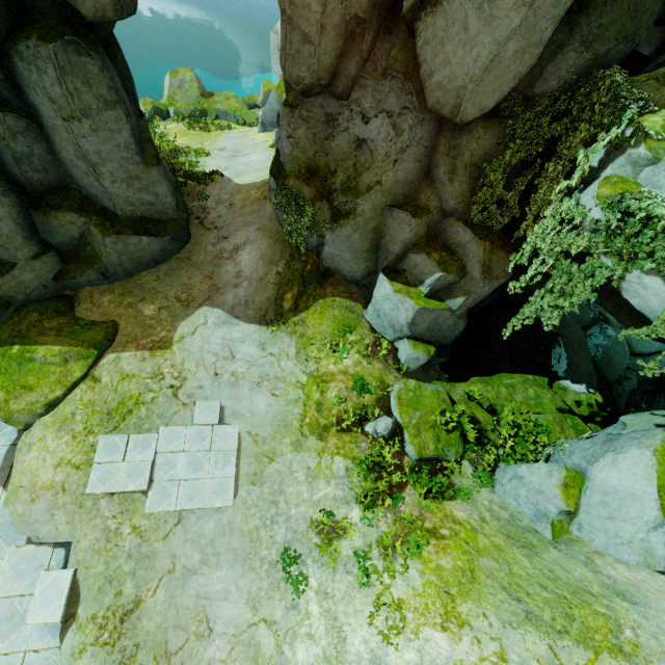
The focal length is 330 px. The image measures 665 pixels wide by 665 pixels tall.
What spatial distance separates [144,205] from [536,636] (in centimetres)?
1638

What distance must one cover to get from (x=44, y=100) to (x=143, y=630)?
14.4 m

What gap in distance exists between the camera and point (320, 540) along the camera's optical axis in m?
9.70

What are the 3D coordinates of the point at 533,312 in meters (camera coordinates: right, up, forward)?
(5.30, 0.53, 8.77)

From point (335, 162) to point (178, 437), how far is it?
1000cm

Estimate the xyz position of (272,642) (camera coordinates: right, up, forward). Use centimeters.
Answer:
(-151, -783, 839)

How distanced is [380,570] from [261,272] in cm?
1029

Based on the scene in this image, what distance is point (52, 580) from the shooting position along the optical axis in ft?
28.1

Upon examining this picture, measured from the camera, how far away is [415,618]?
7773mm

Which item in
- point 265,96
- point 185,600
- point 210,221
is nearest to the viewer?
point 185,600

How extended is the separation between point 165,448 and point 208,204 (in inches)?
415

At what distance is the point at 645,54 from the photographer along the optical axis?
991 cm

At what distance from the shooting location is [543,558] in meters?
7.68

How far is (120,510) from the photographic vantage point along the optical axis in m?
9.35

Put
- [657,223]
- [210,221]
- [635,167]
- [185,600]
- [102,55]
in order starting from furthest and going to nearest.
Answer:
[210,221] → [102,55] → [185,600] → [635,167] → [657,223]

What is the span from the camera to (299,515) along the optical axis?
10000 millimetres

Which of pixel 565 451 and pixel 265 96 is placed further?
pixel 265 96

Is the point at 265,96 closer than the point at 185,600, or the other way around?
the point at 185,600

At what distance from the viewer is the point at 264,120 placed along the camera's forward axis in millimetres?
22344

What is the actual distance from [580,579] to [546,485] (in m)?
1.94

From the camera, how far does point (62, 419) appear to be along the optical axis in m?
10.2

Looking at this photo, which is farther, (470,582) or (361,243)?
(361,243)

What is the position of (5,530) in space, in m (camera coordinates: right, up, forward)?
(-9.01, -5.46, 9.17)
